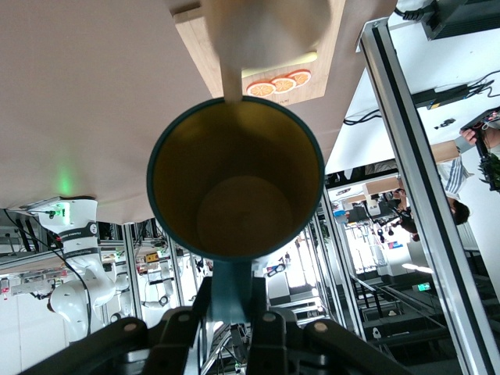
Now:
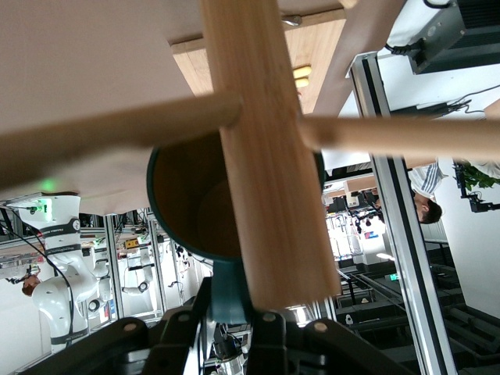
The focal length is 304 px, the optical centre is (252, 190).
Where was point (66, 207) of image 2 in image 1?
[84, 211]
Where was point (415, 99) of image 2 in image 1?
[432, 80]
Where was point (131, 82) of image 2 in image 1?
[137, 61]
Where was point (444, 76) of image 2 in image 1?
[463, 50]
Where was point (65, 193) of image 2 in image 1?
[82, 197]
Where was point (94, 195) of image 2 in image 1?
[111, 200]
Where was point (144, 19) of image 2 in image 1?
out of view
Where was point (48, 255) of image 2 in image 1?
[67, 259]
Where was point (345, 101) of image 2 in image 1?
[359, 82]
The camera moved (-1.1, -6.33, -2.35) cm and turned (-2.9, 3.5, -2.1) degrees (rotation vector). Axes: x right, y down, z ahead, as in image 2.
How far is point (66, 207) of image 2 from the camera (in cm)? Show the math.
Same point in image 1: (84, 211)
Lens distortion: small
With the camera's turn undone = (84, 211) rotated by (2.9, -3.5, 2.1) degrees = (59, 189)
Disparity in y = 189 - 207 = -18 px
Pixels from centre = 189 - 190 = -1 px
Depth = (focal length · move down - pixels from centre · move ahead) / disparity = (304 · (-6.33) - (-1) · (-2.35)) / (-18) = (-1924.32 - 2.35) / (-18) = -1926.67 / (-18) = 107.0 cm
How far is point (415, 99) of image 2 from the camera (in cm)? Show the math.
Same point in image 1: (432, 80)
Lens distortion: small
With the camera's turn undone = (432, 80) rotated by (2.9, -3.5, 2.1) degrees = (415, 73)
Disparity in y = 73 - 99 = -26 px
Pixels from centre = 73 - 190 = -117 px
Depth = (focal length · move down - pixels from centre · move ahead) / disparity = (304 · (-6.33) - (-117) · (-2.35)) / (-26) = (-1924.32 - 274.95) / (-26) = -2199.27 / (-26) = 84.6 cm
